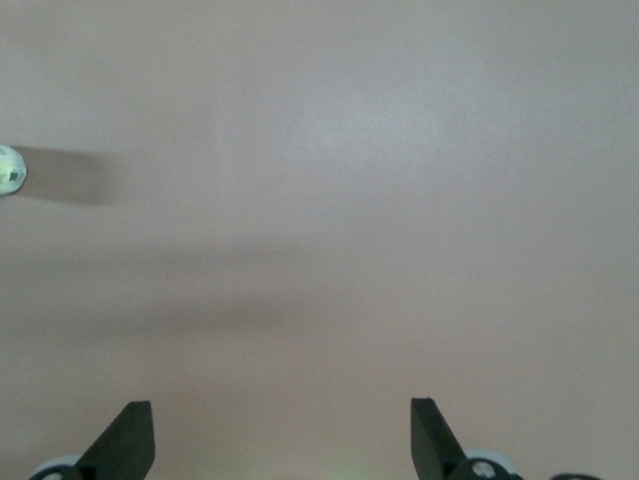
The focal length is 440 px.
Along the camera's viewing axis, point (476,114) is 65.2 centimeters out.
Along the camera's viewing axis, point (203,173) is 66.0 centimeters out.
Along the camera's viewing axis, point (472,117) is 65.3 centimeters out.
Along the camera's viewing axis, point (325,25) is 63.0 centimeters out.
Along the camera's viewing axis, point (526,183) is 66.8 centimeters out.
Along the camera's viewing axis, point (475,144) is 65.9 centimeters out.
